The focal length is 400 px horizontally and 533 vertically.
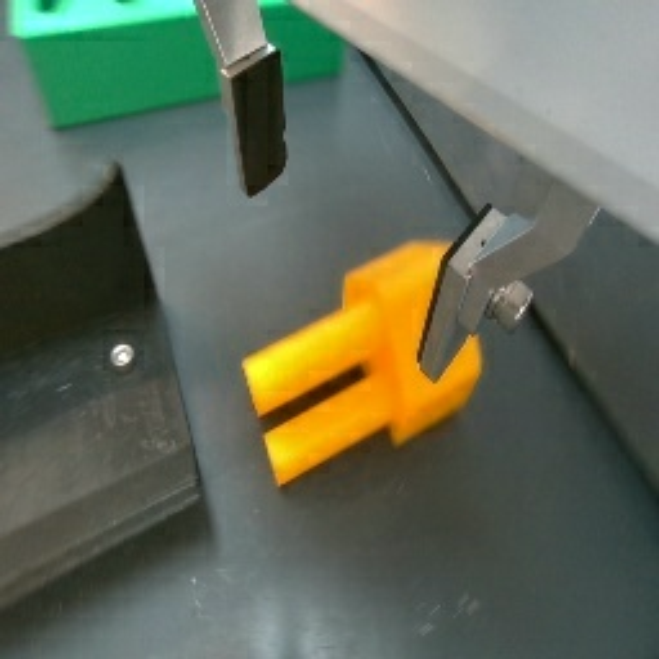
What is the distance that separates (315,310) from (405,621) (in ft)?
0.42

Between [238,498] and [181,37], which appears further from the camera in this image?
[181,37]

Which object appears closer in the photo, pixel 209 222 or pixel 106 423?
pixel 106 423

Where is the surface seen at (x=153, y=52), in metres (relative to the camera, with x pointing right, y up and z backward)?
(-0.118, 0.145, -0.279)

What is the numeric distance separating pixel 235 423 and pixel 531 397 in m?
0.16

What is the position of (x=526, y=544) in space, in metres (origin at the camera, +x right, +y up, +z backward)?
(0.096, -0.076, -0.187)

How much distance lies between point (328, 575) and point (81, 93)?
0.28 metres

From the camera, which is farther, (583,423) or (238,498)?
(583,423)

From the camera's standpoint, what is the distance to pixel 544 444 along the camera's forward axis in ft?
0.69

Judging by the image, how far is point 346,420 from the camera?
0.602 feet

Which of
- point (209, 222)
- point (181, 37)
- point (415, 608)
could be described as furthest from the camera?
point (181, 37)

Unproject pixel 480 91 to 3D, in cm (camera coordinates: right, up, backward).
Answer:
(2.7, 3.0, -6.8)

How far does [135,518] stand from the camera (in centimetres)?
14.2

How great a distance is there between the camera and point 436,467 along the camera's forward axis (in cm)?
20.0

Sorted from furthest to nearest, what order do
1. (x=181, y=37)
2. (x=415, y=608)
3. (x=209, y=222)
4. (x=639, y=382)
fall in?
(x=181, y=37) → (x=209, y=222) → (x=639, y=382) → (x=415, y=608)

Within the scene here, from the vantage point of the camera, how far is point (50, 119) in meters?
0.28

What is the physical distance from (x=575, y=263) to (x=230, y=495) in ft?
0.70

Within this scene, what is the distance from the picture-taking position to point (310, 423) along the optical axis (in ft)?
0.60

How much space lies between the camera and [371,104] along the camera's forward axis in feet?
1.09

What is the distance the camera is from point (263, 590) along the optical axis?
169mm

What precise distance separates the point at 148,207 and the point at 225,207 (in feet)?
0.16

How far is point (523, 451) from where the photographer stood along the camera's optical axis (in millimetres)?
208

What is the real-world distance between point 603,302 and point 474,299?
15.7 centimetres
